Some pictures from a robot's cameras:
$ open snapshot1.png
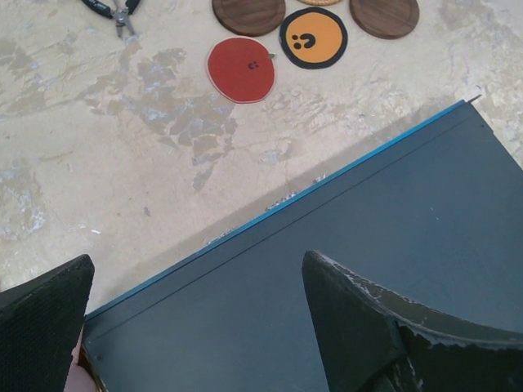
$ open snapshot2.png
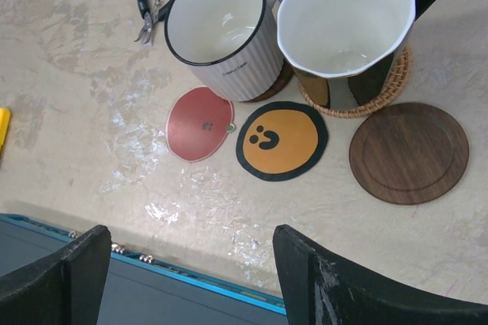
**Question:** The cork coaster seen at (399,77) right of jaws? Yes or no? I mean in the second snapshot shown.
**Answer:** yes

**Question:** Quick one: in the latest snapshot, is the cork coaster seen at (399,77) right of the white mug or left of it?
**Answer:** right

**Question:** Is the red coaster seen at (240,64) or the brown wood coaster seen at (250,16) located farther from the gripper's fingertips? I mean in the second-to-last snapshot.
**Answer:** the brown wood coaster

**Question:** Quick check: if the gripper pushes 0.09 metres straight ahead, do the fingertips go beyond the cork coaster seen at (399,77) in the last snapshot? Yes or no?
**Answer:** no

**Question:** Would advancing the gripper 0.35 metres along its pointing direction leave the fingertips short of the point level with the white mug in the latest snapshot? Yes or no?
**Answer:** no

